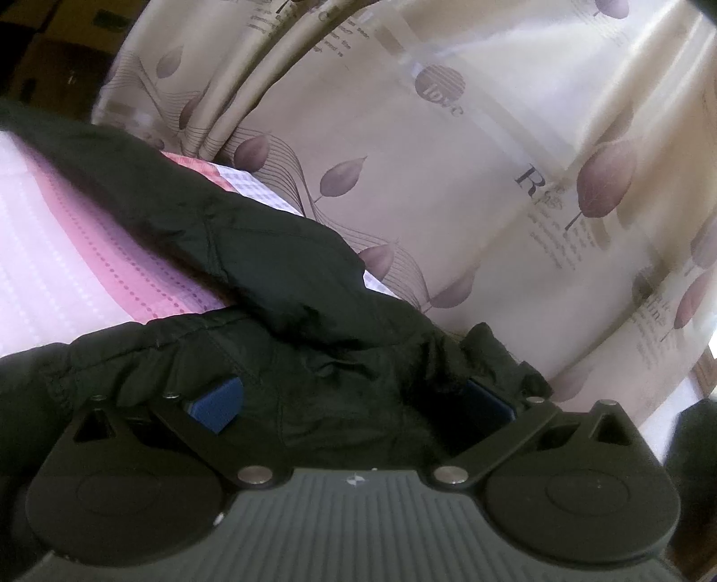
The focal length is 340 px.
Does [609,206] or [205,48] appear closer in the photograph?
[609,206]

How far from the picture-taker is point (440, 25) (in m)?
0.377

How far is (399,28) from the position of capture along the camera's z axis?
379 millimetres

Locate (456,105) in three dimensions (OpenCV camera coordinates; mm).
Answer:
(156, -303, 439)

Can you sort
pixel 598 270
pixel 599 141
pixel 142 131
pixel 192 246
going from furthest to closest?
pixel 142 131 → pixel 598 270 → pixel 599 141 → pixel 192 246

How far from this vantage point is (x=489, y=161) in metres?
0.450

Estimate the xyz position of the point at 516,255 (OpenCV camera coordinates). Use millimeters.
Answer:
(230, -66, 437)

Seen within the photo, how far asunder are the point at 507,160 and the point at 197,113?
51.0 centimetres

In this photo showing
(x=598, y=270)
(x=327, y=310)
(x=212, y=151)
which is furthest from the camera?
(x=212, y=151)

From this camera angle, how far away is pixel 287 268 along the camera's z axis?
0.216 meters

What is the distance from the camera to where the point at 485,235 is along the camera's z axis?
471mm

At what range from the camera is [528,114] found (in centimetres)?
41.0

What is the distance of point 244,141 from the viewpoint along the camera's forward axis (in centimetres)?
49.5

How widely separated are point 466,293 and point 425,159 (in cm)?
21.4

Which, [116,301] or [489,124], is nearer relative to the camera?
[116,301]

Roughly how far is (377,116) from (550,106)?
28.4 cm

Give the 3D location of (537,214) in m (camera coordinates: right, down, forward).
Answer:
(0.250, -0.120, 0.402)

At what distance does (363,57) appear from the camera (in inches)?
16.03

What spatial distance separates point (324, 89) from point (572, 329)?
0.545 m

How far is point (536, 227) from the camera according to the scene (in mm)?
404

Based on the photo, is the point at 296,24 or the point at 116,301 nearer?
the point at 116,301

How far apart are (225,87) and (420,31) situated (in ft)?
1.067

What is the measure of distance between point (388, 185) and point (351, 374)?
36.9 cm
